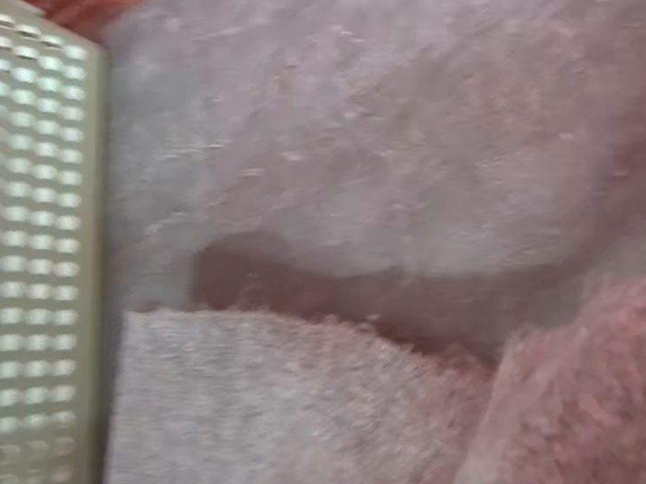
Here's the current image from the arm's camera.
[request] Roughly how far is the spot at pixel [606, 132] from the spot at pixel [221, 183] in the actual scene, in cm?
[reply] About 24.3 cm.
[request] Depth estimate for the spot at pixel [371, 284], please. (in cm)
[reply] About 31.1 cm.
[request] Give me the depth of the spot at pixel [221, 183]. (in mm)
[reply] About 399 mm.
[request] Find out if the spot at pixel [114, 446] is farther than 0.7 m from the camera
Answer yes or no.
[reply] No.
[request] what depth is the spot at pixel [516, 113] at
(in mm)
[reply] About 268 mm.
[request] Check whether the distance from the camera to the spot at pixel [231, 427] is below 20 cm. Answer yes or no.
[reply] No.
